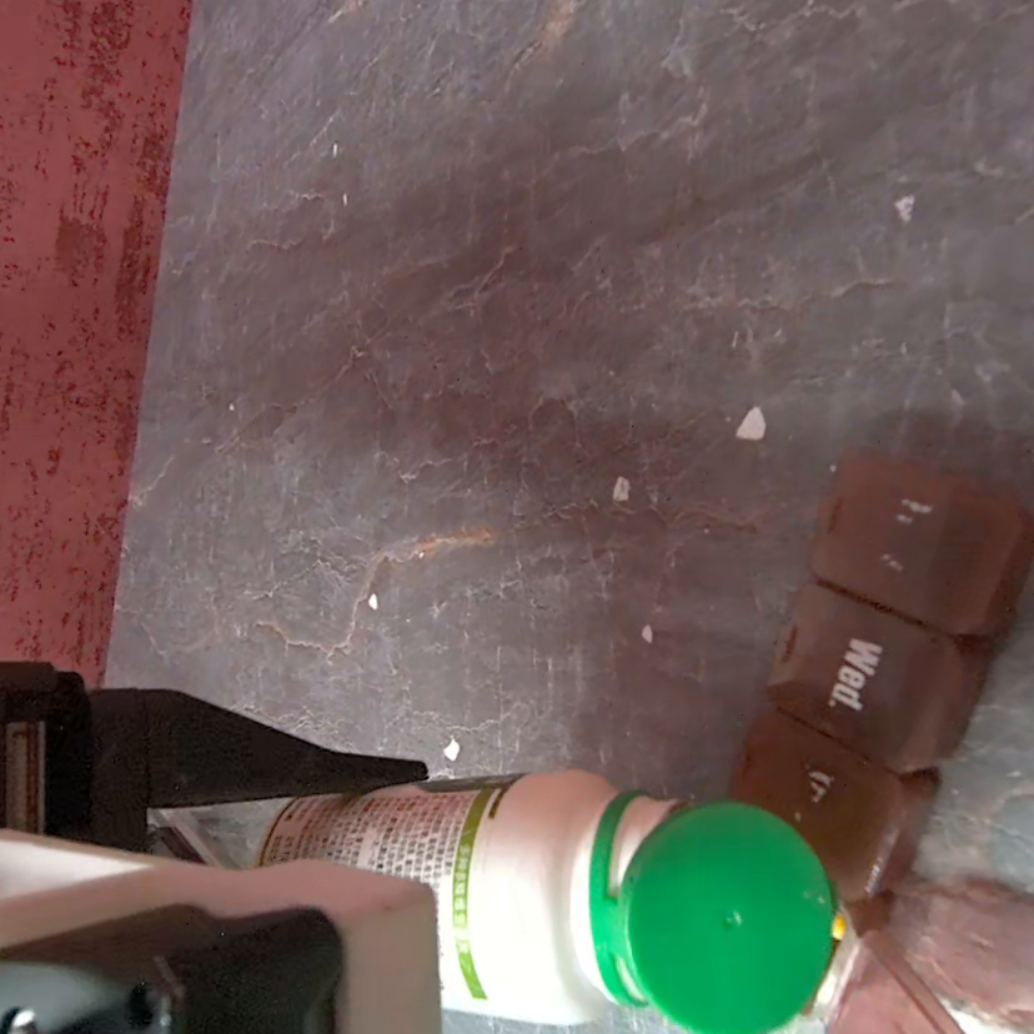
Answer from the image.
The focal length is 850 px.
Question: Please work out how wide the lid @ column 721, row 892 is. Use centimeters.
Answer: ~3.9 cm

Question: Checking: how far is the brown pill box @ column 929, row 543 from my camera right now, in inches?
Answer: ~6.7 in

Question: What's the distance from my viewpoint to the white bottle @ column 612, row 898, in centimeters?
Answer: ~16.2 cm

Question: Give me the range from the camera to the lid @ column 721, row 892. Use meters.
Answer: ~0.152 m

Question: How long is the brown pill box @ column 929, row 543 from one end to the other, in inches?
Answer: ~1.7 in

